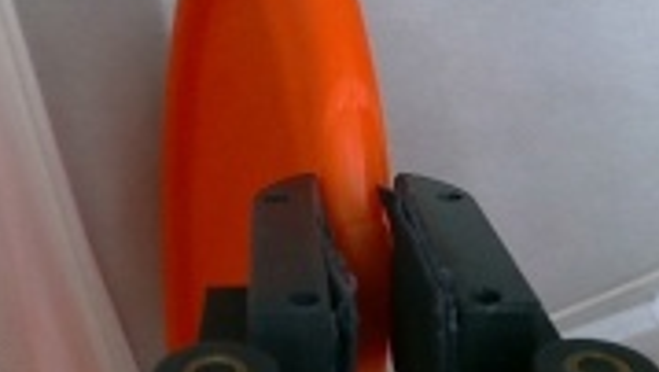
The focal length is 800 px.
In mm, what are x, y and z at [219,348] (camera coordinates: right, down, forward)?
(-11, 15, 75)

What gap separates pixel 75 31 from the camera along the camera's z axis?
232 mm

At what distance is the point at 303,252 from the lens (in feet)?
0.295

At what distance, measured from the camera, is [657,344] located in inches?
10.75

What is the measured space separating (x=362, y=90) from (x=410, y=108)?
0.134 m

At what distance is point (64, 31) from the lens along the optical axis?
23.2 centimetres

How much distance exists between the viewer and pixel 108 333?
24.5 centimetres

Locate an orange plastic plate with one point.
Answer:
(263, 163)

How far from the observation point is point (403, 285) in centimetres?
9.5

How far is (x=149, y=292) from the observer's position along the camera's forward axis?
0.246 m

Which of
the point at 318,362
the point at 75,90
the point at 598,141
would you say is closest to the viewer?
the point at 318,362

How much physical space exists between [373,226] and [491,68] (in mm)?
160

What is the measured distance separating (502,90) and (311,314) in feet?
0.642

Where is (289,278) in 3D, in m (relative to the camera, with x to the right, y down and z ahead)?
(-0.004, 0.010, 0.085)

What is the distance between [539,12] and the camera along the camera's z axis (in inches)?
10.23

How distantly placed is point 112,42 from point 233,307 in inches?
6.42

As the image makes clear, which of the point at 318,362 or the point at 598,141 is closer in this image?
the point at 318,362

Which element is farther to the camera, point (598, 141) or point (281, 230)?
point (598, 141)
